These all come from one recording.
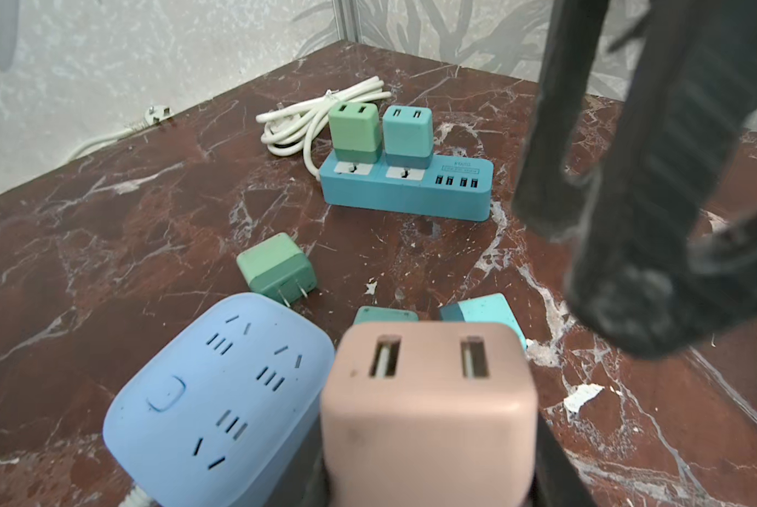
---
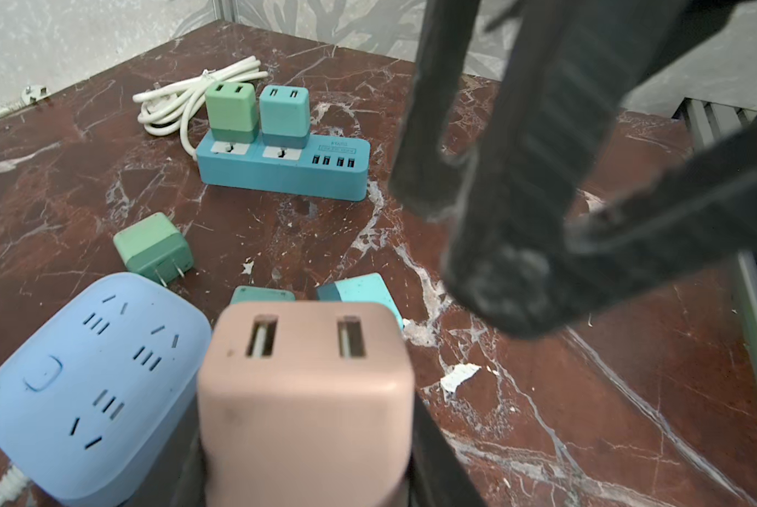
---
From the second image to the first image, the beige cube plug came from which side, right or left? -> left
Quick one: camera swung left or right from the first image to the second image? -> right
